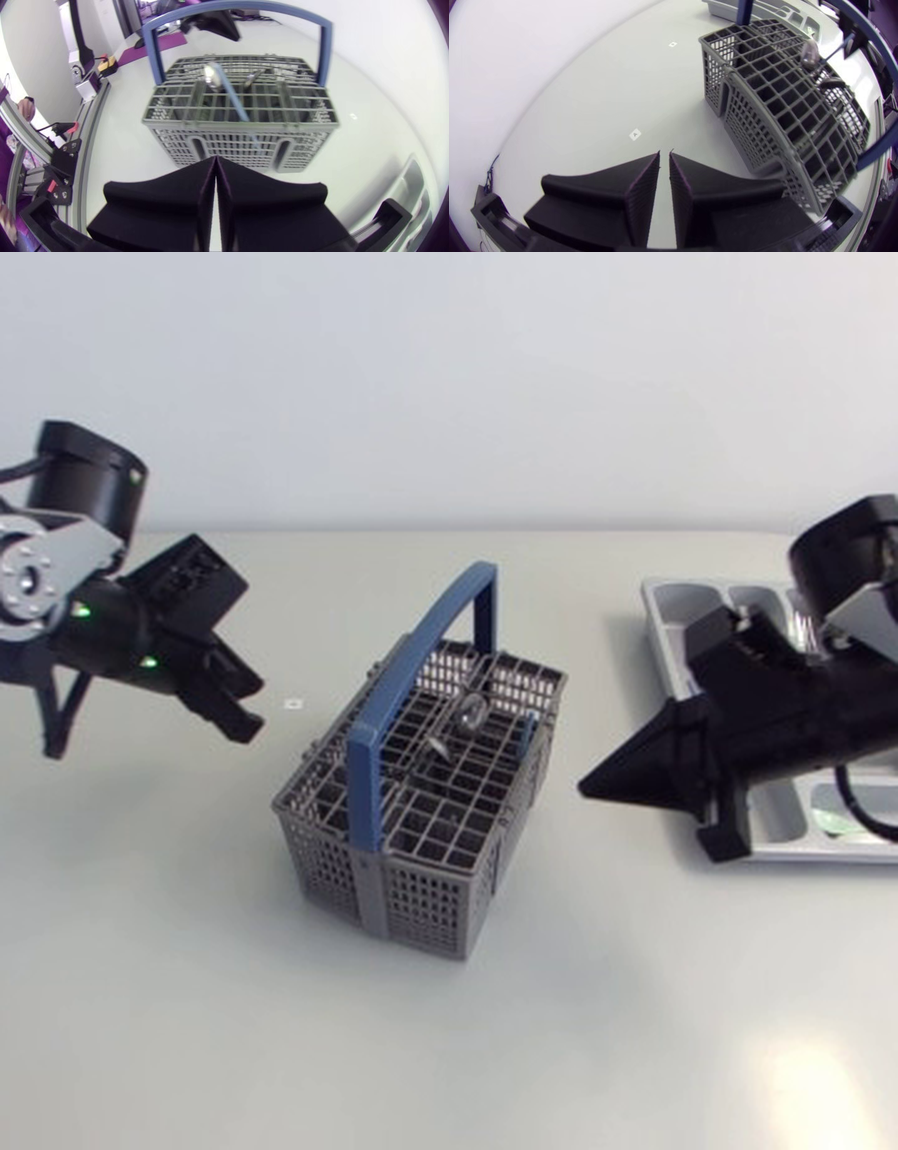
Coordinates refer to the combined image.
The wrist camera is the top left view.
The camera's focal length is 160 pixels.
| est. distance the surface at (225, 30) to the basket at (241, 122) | 21.6 cm. |
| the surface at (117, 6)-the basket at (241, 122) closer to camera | The basket at (241, 122). |
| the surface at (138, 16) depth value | 335.1 cm. |
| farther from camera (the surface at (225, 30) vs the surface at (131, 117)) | The surface at (131, 117). |
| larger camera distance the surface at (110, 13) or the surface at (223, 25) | The surface at (110, 13). |
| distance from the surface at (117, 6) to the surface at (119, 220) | 298.5 cm. |
